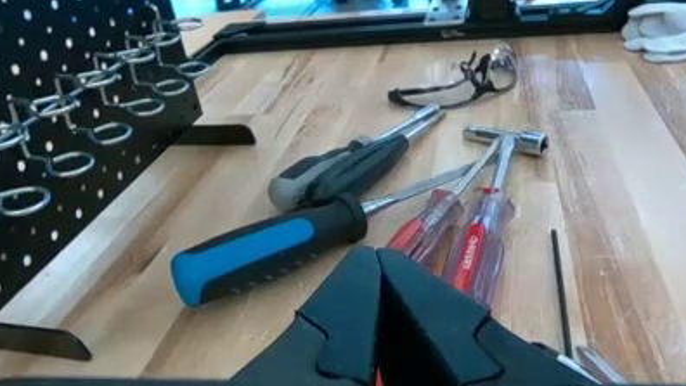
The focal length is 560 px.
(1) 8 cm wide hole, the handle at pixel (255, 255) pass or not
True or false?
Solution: True.
